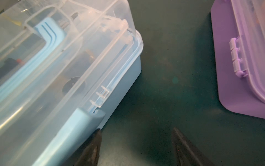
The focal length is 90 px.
What lateral offset separates the purple toolbox at (236, 80) from the gripper's fingertips (centimeters)? Roughly is fine. Probably 14 cm to the right.
Tell me the along-axis distance from the gripper's tips to the purple toolbox at (236, 80). Give it in centimeters. Roughly is fine. Estimated 5 cm.
In the gripper frame, how far must I translate up or down so I'm aligned with the purple toolbox at (236, 80) (centimeters)? Roughly is fine. Looks like 3 cm up.
